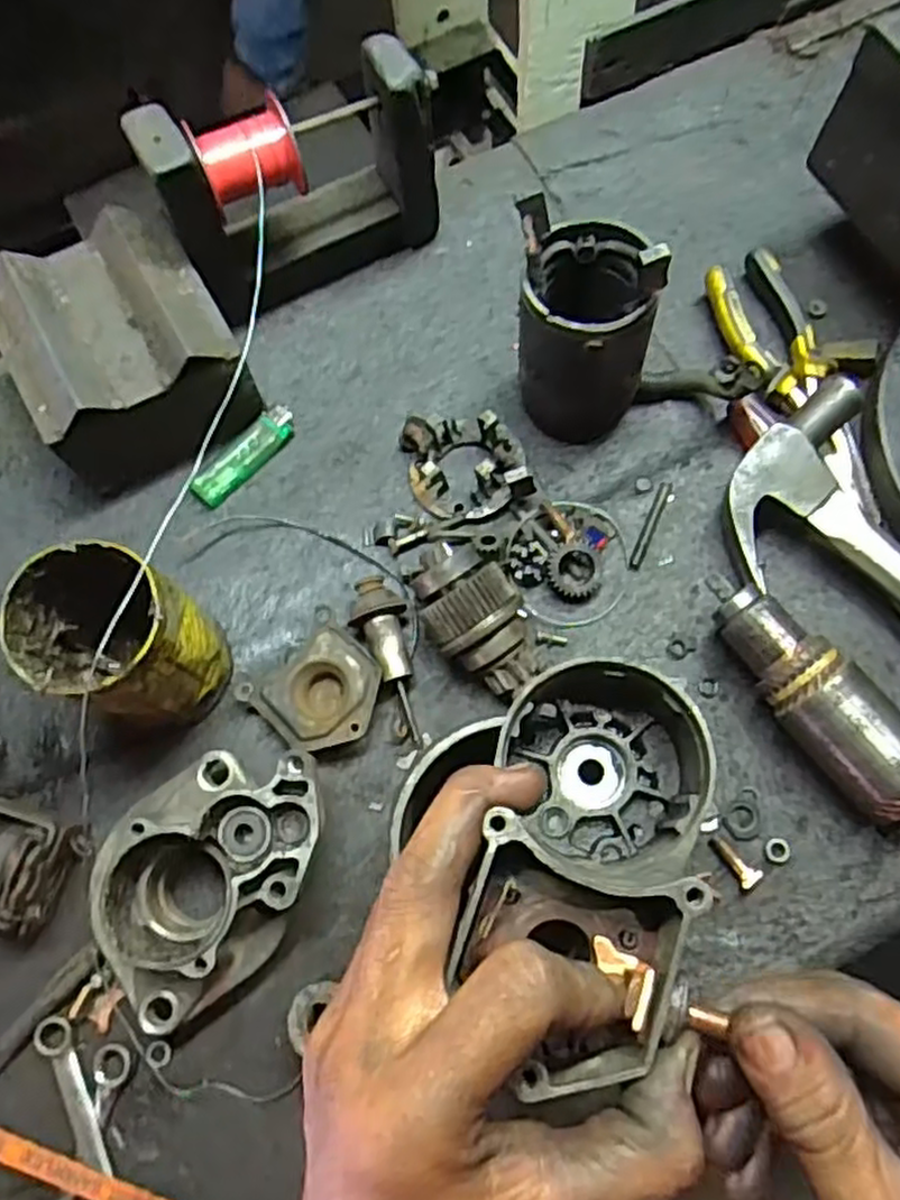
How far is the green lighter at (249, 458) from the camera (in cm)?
51.7
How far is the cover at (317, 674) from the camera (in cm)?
46.1
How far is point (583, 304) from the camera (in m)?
0.431
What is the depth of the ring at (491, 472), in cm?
49.5
